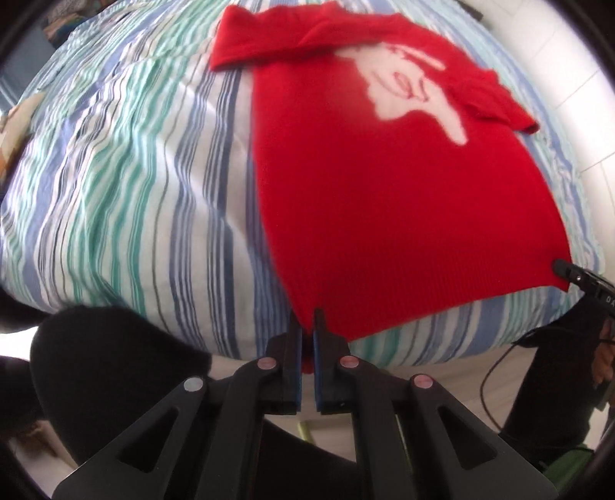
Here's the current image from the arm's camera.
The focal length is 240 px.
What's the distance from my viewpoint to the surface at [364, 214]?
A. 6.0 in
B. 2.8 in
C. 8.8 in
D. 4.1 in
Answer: A
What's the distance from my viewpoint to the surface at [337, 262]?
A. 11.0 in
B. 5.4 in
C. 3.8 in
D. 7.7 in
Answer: B
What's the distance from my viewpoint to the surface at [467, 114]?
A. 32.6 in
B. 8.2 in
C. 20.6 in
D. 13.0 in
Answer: B
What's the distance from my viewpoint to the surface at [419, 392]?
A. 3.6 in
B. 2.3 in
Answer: B
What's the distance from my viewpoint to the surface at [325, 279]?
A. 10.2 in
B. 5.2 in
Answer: B
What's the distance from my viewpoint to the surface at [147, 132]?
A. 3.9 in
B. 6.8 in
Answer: B
